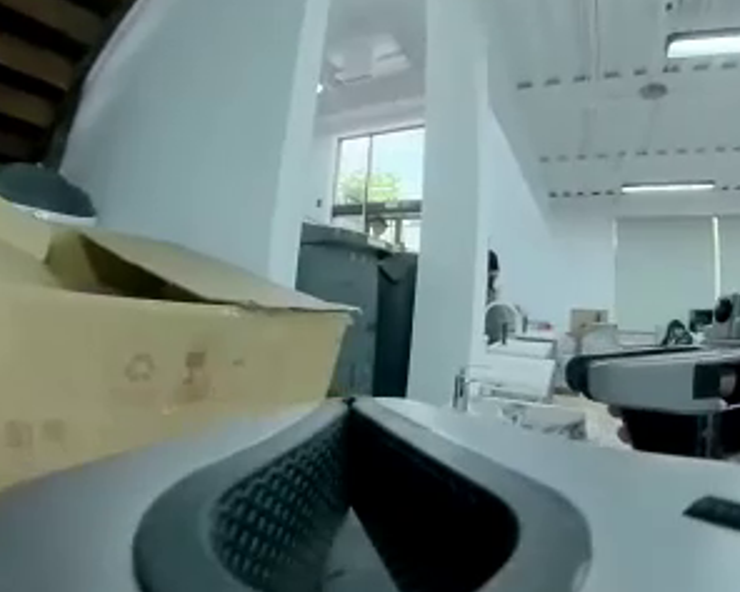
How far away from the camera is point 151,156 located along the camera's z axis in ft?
3.53

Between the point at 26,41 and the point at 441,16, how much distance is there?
198.4cm

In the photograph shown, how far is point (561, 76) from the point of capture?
2.60 meters

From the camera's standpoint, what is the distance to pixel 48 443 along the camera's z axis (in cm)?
27.5

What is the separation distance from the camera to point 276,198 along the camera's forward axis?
2.580ft

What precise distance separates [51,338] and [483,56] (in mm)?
1921

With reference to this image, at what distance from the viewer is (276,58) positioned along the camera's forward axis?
0.82 metres

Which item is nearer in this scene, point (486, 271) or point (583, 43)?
point (486, 271)

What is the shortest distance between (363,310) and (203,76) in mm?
964

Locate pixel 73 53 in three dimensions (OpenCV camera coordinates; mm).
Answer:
(-1390, -1084, 1215)

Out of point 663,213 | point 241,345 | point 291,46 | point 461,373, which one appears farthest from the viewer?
point 663,213

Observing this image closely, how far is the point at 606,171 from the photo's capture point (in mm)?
4504

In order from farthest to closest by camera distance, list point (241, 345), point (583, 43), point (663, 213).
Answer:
point (663, 213), point (583, 43), point (241, 345)

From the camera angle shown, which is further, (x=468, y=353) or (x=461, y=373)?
(x=468, y=353)

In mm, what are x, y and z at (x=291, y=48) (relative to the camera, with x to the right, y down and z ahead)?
(-191, -611, 792)

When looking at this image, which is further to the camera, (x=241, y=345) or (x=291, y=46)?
(x=291, y=46)

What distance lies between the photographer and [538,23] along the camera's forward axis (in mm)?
2013

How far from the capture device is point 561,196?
5.67 metres

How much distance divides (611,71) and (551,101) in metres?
0.58

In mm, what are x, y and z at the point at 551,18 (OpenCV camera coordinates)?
(1240, -1748, 1938)

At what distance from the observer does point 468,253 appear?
1452mm

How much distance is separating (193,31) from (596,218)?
611.8 cm

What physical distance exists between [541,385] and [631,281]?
4.76 meters
